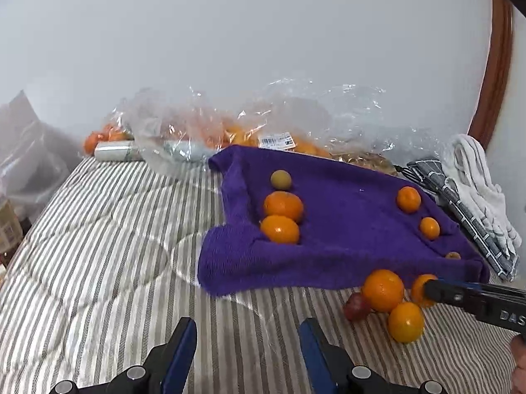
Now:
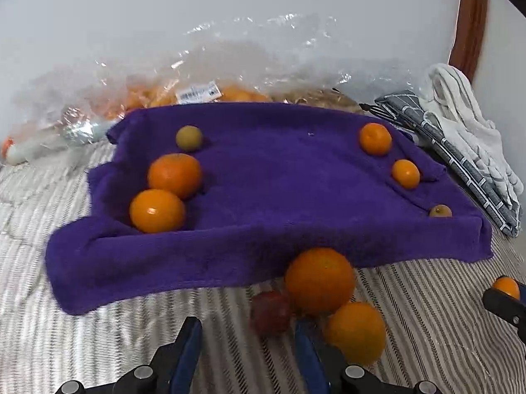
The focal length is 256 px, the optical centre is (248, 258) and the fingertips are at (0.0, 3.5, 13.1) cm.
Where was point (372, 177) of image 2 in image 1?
[407, 228]
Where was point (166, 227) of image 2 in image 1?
[290, 242]
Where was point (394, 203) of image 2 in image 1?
[422, 248]
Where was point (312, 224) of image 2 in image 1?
[376, 255]
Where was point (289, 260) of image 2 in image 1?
[367, 275]
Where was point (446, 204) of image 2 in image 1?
[457, 251]
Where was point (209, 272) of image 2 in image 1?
[323, 276]
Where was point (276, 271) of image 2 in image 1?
[356, 282]
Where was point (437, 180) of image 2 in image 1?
[452, 234]
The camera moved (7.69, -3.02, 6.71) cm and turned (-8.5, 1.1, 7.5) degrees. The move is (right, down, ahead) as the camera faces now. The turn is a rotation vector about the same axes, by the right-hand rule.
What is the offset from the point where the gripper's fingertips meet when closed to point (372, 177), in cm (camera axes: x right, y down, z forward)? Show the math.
Match in image 1: (407, 228)
Lens distortion: too large to triangulate
Depth by eye ~ 23.5 cm
Right of the camera ~ 13.0 cm
Down from the camera ~ -8.4 cm
From the fingertips = (right, down, depth) - fingertips = (13.0, -8.4, 23.5) - (0.0, 3.5, 13.1) = (13.0, -11.9, 10.4) cm
Between the fingers? no
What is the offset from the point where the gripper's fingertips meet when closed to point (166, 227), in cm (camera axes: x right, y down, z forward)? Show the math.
Match in image 1: (290, 242)
Lens distortion: small
With the camera's turn undone = (290, 242) rotated by (8.5, -1.1, -7.5) degrees = (281, 198)
Shift in x = 281 - 166 = 115 px
Pixels from centre = 281 - 248 = 33 px
Depth = (focal length * move right - pixels from centre * move ahead) / shift = (256 * 7.69 - 33 * 6.71) / 115 = (1968.64 - 221.43) / 115 = 1747.21 / 115 = 15.2 cm
Right of the camera ~ -5.1 cm
Down from the camera ~ -1.9 cm
From the fingertips = (right, down, depth) - fingertips = (-5.1, -1.9, 15.2) - (0.0, 3.5, 13.1) = (-5.1, -5.4, 2.1) cm
Between the fingers? no
